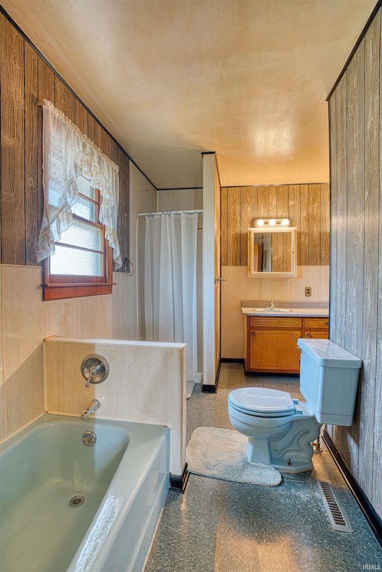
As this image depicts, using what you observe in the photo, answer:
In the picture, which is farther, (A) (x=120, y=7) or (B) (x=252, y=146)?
(B) (x=252, y=146)

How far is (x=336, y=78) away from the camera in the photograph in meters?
1.70

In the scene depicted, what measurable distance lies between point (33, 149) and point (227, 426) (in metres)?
2.34

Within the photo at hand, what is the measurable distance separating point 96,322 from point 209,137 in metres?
1.93

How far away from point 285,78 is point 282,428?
2.21 m

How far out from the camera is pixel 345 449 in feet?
5.26

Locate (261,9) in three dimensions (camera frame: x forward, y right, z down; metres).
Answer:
(1.25, 0.34, -1.32)

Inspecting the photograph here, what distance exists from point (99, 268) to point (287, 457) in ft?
6.40

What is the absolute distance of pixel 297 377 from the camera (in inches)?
126

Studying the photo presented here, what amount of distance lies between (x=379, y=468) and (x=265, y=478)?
65 cm

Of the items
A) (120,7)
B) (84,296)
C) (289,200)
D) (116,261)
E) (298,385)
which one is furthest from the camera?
(289,200)

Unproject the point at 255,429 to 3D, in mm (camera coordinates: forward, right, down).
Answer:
(1603, 392, 882)

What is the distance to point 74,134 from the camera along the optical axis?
5.64 feet

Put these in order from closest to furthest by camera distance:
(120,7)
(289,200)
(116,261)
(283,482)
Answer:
(120,7), (283,482), (116,261), (289,200)

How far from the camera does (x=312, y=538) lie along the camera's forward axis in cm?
122

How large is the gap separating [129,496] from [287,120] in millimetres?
2668

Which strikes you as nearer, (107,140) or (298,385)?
(107,140)

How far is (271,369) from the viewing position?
320 cm

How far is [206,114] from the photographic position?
6.74 ft

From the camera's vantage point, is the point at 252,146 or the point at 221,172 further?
the point at 221,172

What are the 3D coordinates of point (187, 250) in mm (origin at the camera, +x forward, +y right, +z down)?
(2893, -36, -392)

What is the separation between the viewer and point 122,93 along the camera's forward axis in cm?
180

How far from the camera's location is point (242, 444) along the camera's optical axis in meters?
1.92
